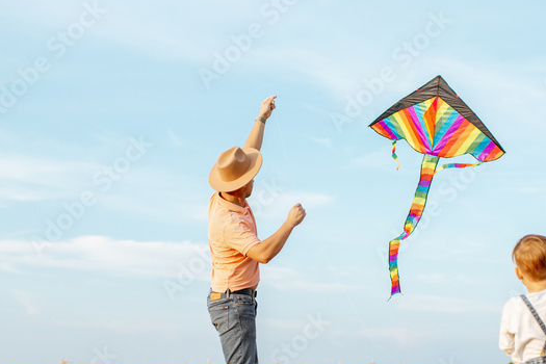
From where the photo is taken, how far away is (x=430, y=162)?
653 centimetres

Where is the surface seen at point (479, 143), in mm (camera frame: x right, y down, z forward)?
(1887, -354, 6401)

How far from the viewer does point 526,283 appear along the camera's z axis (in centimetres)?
383

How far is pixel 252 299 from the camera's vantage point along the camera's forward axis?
4.93 meters

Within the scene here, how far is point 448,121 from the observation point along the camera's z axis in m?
6.49

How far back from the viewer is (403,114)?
6.65 meters

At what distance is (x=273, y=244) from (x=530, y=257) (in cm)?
163

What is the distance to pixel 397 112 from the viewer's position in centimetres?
665

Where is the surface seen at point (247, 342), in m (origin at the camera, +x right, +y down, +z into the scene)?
(-0.18, 1.11, 4.83)

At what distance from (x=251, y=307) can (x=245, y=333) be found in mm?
185

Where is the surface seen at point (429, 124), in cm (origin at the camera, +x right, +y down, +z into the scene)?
(146, -53, 659)

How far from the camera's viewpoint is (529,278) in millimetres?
3796

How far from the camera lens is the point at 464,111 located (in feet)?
21.0

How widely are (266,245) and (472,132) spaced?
2.72m

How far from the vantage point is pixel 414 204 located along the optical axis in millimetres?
6420

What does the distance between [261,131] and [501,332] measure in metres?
2.54
